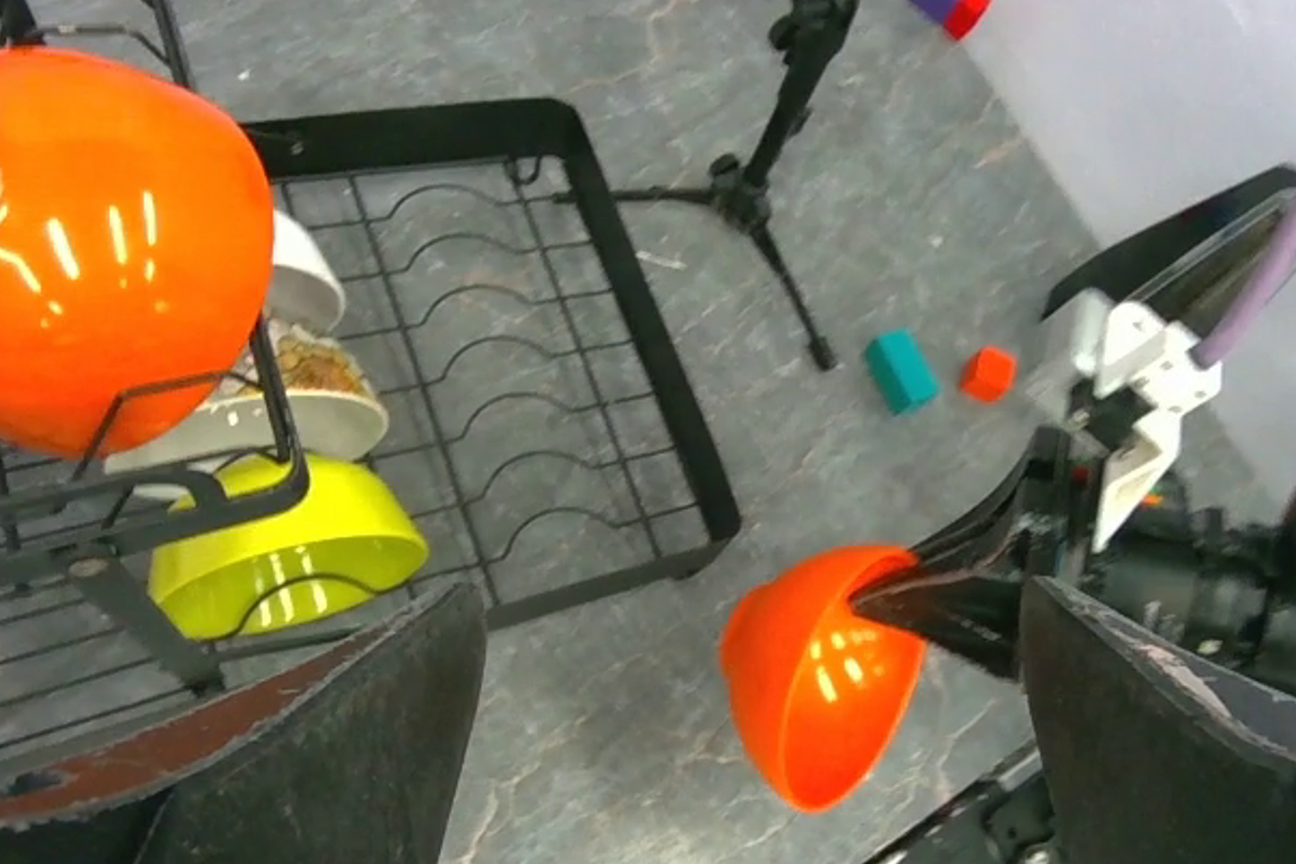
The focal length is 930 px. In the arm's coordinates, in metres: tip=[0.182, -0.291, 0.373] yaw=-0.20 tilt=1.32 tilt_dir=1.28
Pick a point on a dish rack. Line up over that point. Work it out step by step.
Dish rack: at (13, 656)
Spot straight below the gripper: (513, 806)
Error right in the image: about -0.227 m
Error up in the image: about 0.057 m
Image right, in the arm's axes = (cos(yaw), sin(yaw)) = (cos(-0.20), sin(-0.20)) = (0.980, -0.199)
Image up, in the arm's axes = (-sin(yaw), cos(yaw)) = (0.199, 0.980)
Move = error right * image right + error up * image up = -0.227 * (0.980, -0.199) + 0.057 * (0.199, 0.980) = (-0.211, 0.101) m
New position = tip + move = (0.182, -0.291) + (-0.211, 0.101) = (-0.029, -0.190) m
Length of the move = sqrt((-0.211)^2 + 0.101^2) = 0.234 m
Lined up to begin with (within 0.02 m)? 0.234 >= 0.02, so no
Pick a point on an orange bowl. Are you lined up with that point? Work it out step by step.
Orange bowl: at (824, 723)
Spot straight below the gripper: (513, 806)
Error right in the image: about 0.120 m
Error up in the image: about 0.029 m
Image right, in the arm's axes = (cos(yaw), sin(yaw)) = (cos(-0.20), sin(-0.20)) = (0.980, -0.199)
Image up, in the arm's axes = (-sin(yaw), cos(yaw)) = (0.199, 0.980)
Move = error right * image right + error up * image up = 0.120 * (0.980, -0.199) + 0.029 * (0.199, 0.980) = (0.123, 0.005) m
New position = tip + move = (0.182, -0.291) + (0.123, 0.005) = (0.305, -0.286) m
Length of the move = sqrt(0.123^2 + 0.005^2) = 0.123 m
Lined up (within 0.02 m)? 0.123 >= 0.02, so no
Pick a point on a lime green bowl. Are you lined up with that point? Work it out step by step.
Lime green bowl: at (254, 594)
Spot straight below the gripper: (513, 806)
Error right in the image: about -0.128 m
Error up in the image: about 0.084 m
Image right, in the arm's axes = (cos(yaw), sin(yaw)) = (cos(-0.20), sin(-0.20)) = (0.980, -0.199)
Image up, in the arm's axes = (-sin(yaw), cos(yaw)) = (0.199, 0.980)
Move = error right * image right + error up * image up = -0.128 * (0.980, -0.199) + 0.084 * (0.199, 0.980) = (-0.109, 0.108) m
New position = tip + move = (0.182, -0.291) + (-0.109, 0.108) = (0.073, -0.183) m
Length of the move = sqrt((-0.109)^2 + 0.108^2) = 0.153 m
Lined up (within 0.02 m)? 0.153 >= 0.02, so no
